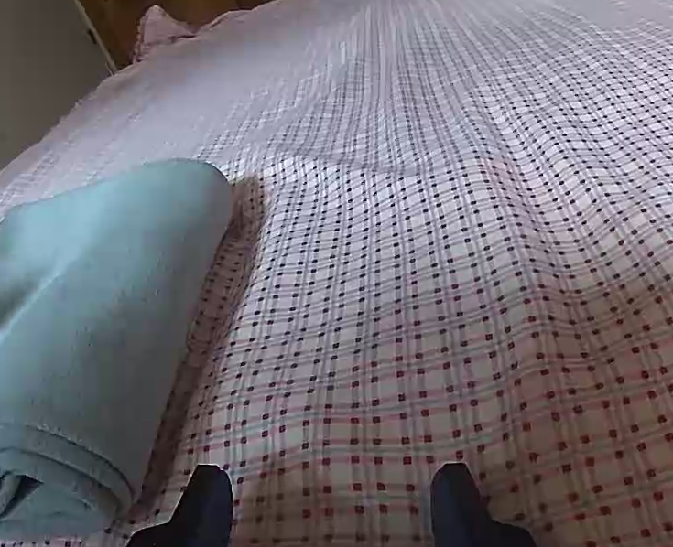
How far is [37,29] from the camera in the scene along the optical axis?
8.995 ft

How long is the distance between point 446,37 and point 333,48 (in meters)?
0.142

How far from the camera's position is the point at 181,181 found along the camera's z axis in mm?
225

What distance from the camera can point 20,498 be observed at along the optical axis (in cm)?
12.4

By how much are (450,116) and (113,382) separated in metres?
0.191

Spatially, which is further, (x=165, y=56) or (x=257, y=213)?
(x=165, y=56)

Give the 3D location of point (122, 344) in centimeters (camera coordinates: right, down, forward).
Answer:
(-6.0, 1.9, 14.9)

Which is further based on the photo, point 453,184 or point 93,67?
point 93,67

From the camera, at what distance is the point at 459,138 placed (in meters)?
0.233

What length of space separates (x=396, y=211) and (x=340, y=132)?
0.105 meters

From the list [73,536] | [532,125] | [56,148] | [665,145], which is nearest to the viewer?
[73,536]

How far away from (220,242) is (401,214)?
0.236ft

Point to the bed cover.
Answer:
(606, 269)

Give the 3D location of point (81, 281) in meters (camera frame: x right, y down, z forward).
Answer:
(-0.081, 0.001, 0.168)

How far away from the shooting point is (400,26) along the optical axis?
0.473 m

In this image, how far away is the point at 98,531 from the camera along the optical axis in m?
0.124

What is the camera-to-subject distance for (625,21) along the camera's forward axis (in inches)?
11.37

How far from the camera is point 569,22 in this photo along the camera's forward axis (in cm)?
31.8
